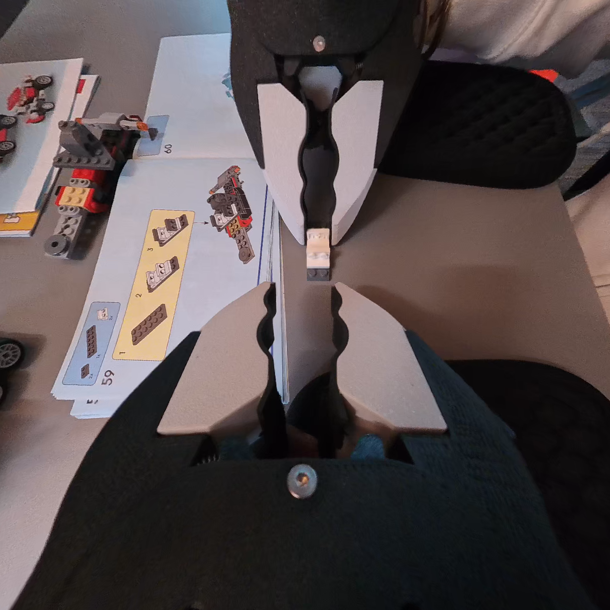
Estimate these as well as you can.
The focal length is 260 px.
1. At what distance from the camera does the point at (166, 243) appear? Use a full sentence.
From the viewpoint of this photo, the point at (166, 243) is 194 millimeters away.
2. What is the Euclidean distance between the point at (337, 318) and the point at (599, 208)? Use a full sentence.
The direct distance between the point at (337, 318) and the point at (599, 208) works out to 247 millimeters.
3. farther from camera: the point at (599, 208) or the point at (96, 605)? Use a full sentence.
Between the point at (599, 208) and the point at (96, 605), the more distant from the lens is the point at (599, 208).
